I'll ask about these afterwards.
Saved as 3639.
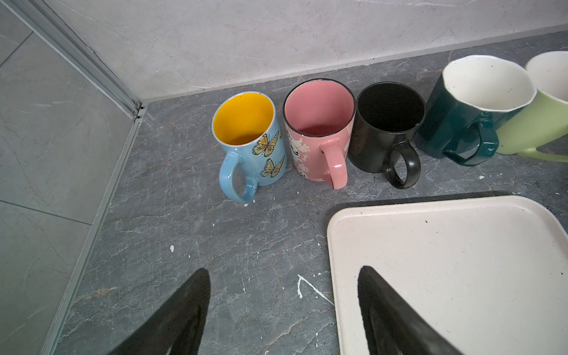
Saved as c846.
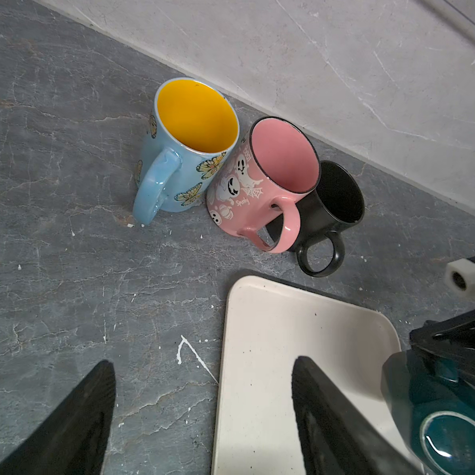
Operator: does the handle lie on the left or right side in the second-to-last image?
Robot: right
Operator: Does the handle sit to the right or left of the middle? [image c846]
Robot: left
